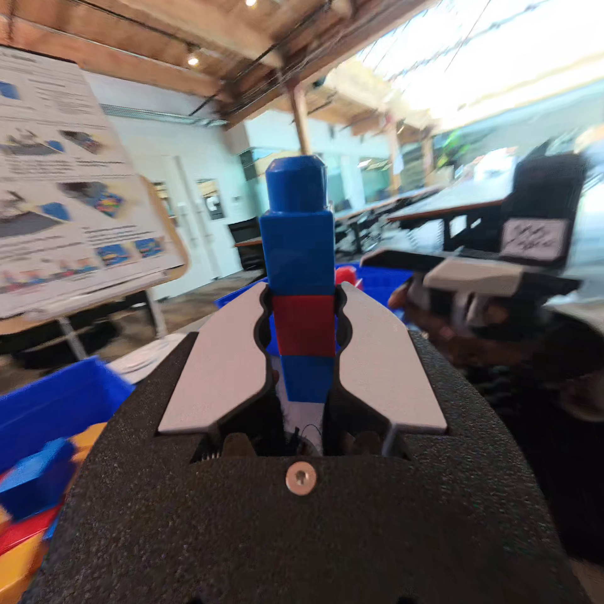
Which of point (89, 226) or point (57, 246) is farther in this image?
point (89, 226)

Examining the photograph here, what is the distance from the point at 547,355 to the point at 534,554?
0.22 metres

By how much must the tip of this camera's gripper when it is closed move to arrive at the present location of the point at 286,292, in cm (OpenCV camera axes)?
(-0.8, 0.4, -2.3)

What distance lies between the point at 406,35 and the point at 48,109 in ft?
18.90

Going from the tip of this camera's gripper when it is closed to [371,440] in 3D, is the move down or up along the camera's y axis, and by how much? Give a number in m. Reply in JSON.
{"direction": "down", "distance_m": 0.041}

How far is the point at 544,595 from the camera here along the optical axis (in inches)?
1.46

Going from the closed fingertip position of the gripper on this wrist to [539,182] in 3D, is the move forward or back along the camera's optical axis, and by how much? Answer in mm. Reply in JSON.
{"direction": "forward", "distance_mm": 49}

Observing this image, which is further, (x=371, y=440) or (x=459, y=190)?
(x=459, y=190)

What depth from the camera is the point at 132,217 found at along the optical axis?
19.63 inches

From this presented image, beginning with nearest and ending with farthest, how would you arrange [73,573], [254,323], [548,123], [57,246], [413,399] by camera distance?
[73,573]
[413,399]
[254,323]
[57,246]
[548,123]

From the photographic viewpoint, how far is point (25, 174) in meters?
0.40

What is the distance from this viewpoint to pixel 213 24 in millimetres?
3092

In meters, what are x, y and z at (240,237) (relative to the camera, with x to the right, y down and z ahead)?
(-0.802, -0.847, 3.305)

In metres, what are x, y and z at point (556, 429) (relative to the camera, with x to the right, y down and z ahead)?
(0.190, 0.095, 0.189)

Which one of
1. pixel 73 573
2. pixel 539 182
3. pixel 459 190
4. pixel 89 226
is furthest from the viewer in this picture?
pixel 459 190

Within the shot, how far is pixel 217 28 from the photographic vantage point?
3.13m

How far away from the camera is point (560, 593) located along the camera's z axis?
39mm

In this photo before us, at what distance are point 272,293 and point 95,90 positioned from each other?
550.7 cm

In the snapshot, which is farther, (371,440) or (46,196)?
(46,196)

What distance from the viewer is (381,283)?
466mm

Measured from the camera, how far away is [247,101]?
477.3 cm

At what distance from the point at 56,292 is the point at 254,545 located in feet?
1.72

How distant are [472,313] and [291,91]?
546.6cm

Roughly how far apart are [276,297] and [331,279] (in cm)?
2.8

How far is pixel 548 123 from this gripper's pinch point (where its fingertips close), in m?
6.89

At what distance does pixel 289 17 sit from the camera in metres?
3.51

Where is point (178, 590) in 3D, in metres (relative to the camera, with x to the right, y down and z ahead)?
(-0.018, 0.043, 0.038)
